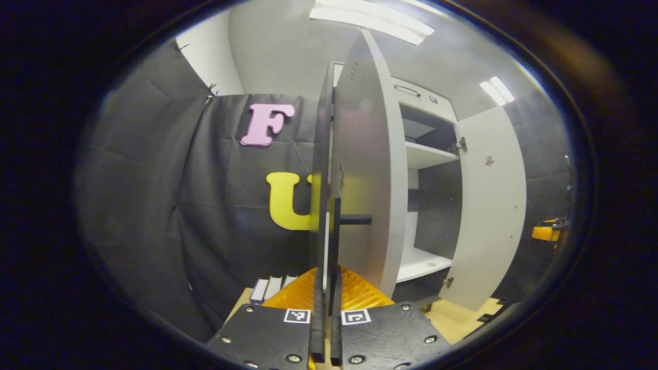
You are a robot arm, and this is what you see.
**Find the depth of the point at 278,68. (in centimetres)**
157.2

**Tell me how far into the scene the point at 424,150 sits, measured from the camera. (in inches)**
17.8

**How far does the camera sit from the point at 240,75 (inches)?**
62.9

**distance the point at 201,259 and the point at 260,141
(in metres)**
0.839

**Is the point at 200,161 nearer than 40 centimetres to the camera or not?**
No

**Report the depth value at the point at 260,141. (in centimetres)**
81.0

